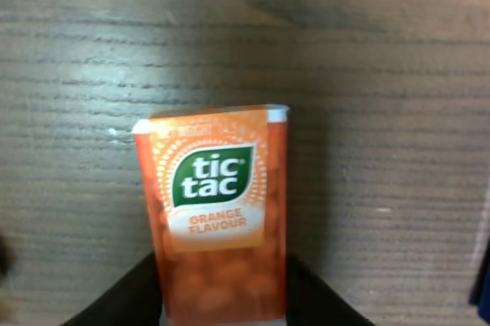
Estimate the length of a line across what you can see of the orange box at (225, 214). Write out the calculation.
True span ≈ 3.6 cm
Opposite edges: (148, 220), (285, 211)
Apparent span = √((285 - 148)² + (220 - 211)²) = 137 px
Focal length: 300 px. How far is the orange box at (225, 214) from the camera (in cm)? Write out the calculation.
Depth = focal length × true span / apparent span = 300 × 3.6 / 137 = 7.9 cm
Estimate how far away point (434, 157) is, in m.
0.089
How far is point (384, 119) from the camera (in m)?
0.085
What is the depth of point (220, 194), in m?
0.075
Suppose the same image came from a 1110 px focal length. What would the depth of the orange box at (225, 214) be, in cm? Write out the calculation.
Depth = focal length × true span / apparent span = 1110 × 3.6 / 137 = 29.2 cm
